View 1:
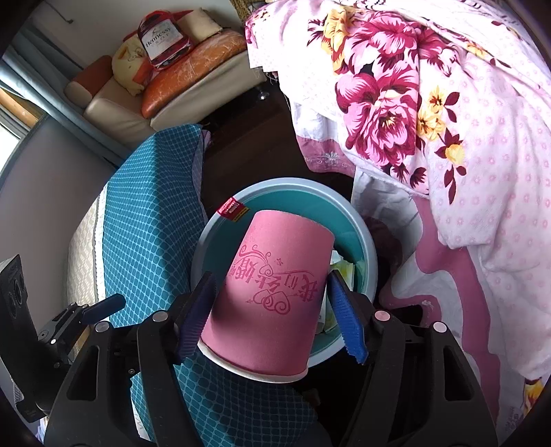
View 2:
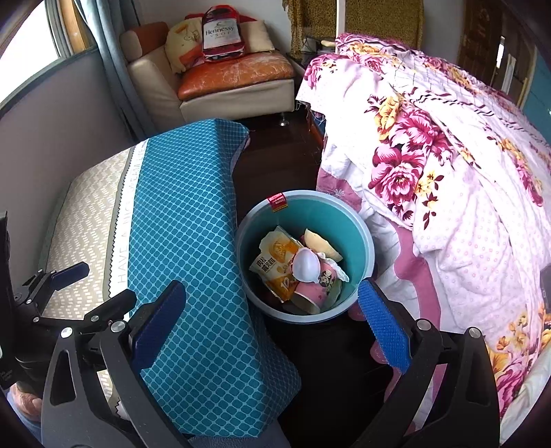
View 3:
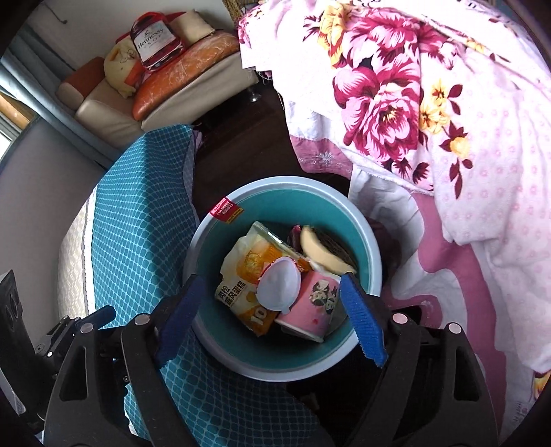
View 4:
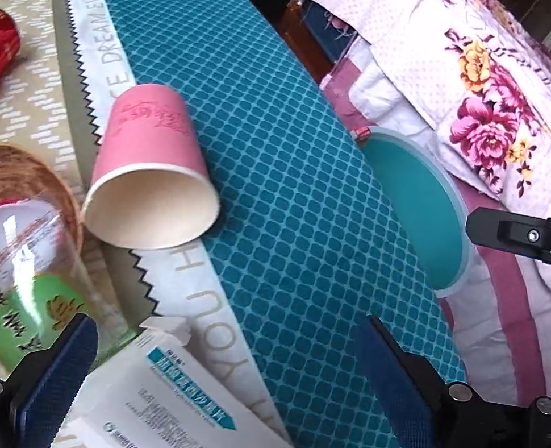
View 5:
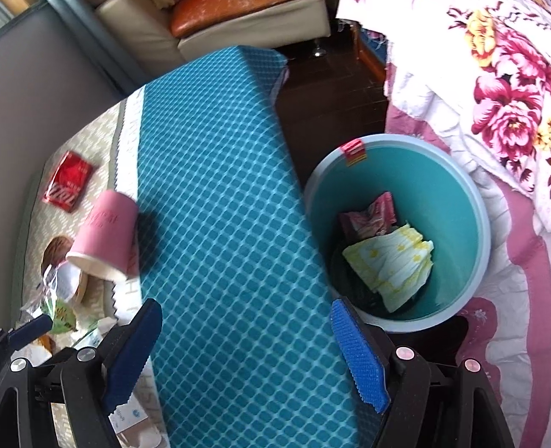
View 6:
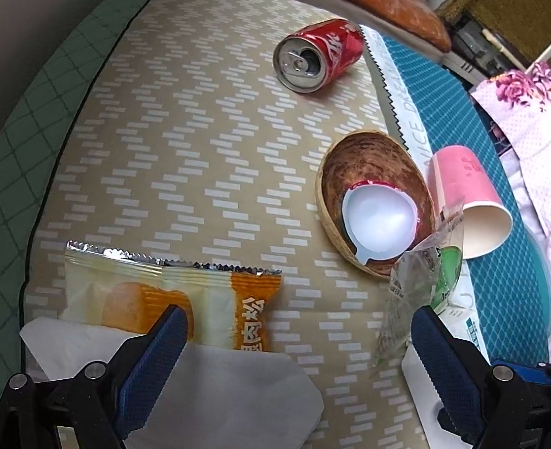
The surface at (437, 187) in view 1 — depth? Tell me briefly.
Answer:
131mm.
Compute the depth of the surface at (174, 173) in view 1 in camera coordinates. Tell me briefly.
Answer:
The camera is 357mm from the surface at (174, 173) in view 1.
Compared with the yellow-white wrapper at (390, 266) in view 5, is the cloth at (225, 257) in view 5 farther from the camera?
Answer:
no
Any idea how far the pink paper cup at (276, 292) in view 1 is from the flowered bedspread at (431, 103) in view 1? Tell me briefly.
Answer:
Approximately 184mm.
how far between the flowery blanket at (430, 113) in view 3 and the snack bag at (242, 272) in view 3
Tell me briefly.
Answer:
Approximately 286mm.
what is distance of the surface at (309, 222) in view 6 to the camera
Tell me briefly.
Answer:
Close to 204mm.
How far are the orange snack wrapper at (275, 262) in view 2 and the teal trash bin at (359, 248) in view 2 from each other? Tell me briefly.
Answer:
The distance is about 152mm.
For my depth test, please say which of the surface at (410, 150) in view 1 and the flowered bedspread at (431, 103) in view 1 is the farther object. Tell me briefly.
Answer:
The surface at (410, 150) in view 1 is more distant.
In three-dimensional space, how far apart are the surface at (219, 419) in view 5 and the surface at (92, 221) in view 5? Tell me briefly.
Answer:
~224mm
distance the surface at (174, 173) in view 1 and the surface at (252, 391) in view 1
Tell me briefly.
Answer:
Estimated: 375mm.
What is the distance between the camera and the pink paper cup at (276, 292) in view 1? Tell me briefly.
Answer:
102mm, roughly.
